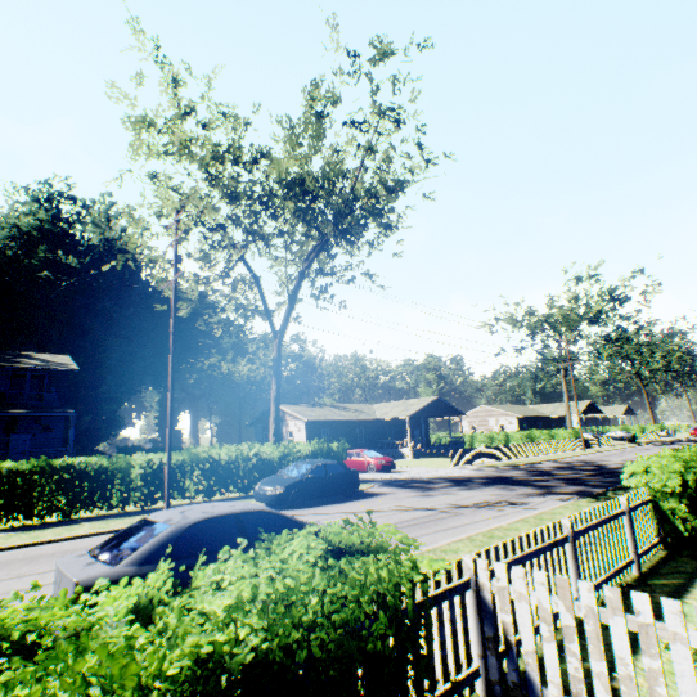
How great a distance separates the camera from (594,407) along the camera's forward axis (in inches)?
2874

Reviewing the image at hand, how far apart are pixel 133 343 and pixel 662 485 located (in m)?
60.7

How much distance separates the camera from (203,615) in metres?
1.90

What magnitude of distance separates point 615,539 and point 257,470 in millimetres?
16290

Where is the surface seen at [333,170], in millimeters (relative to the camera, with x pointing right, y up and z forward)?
(-724, 8185, 18899)

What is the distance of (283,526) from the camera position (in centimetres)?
647

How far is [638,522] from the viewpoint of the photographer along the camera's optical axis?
26.8 feet

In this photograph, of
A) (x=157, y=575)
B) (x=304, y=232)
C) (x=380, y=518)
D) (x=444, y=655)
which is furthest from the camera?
(x=304, y=232)

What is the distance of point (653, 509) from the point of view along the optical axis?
29.4 feet

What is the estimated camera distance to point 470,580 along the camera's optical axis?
437 cm

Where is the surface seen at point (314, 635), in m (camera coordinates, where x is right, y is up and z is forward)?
(-0.20, -1.62, 2.30)

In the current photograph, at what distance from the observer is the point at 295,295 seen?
81.8 feet

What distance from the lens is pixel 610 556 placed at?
22.9 feet

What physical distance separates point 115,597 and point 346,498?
16.4 meters

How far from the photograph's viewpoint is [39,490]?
47.3ft

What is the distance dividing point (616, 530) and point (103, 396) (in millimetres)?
52959

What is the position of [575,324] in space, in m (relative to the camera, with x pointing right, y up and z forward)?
(24.81, 2.63, 46.42)

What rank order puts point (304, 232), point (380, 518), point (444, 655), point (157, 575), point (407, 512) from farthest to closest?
point (304, 232)
point (407, 512)
point (380, 518)
point (444, 655)
point (157, 575)

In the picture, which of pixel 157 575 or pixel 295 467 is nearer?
pixel 157 575

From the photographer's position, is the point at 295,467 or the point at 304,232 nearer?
the point at 295,467

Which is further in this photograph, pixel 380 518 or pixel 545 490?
pixel 545 490

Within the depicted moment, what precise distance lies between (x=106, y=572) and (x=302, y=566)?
3.48m

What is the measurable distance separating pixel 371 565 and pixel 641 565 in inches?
295
